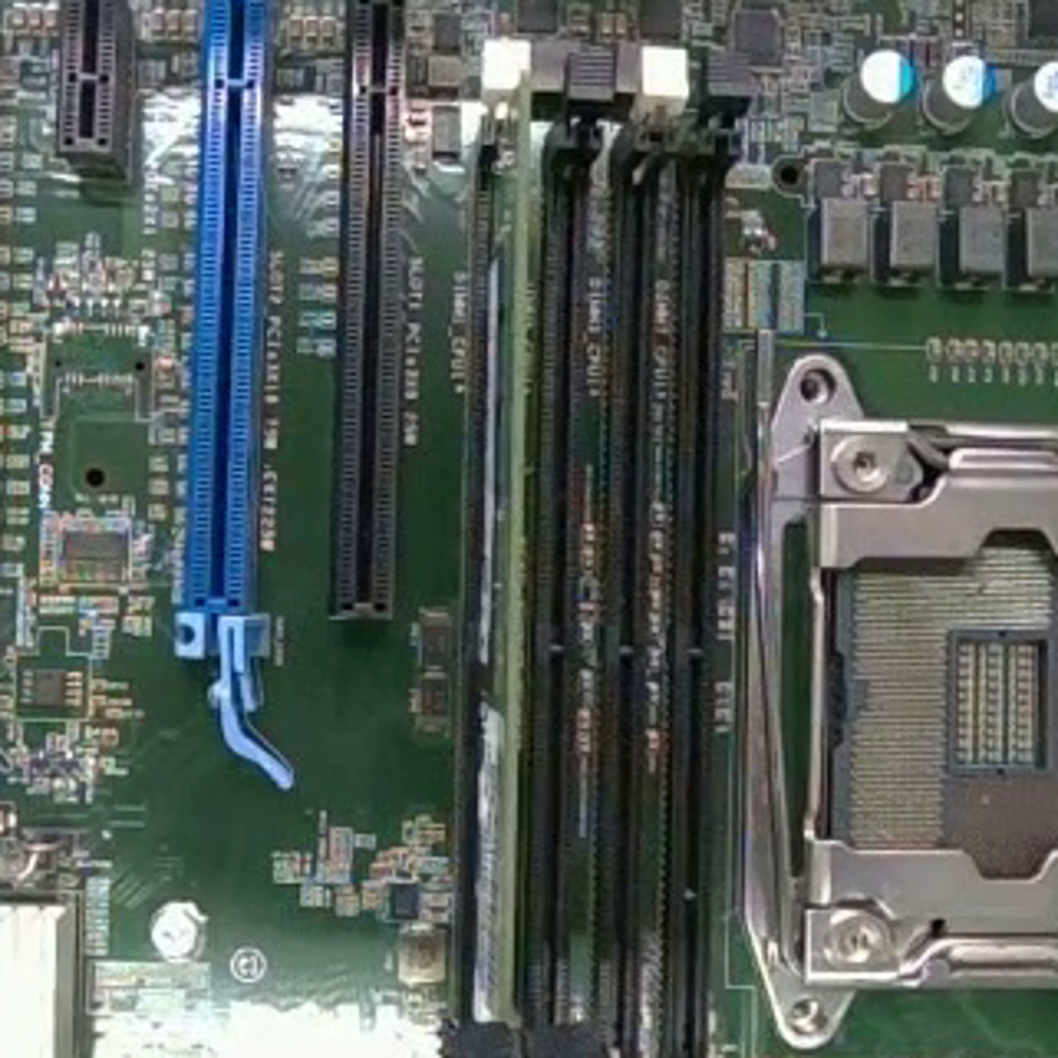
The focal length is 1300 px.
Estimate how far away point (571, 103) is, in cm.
17.9
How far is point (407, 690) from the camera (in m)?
0.193
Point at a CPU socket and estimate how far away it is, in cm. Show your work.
Pixel: (1006, 772)
Edge pixels: (1013, 426), (1013, 983)
Apparent size = 983 − 426 = 557 px
True size ≈ 8.3 cm
Depth = focal length × true size ÷ apparent size = 1300 × 8.3 ÷ 557 = 19.4 cm
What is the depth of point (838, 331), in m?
0.198
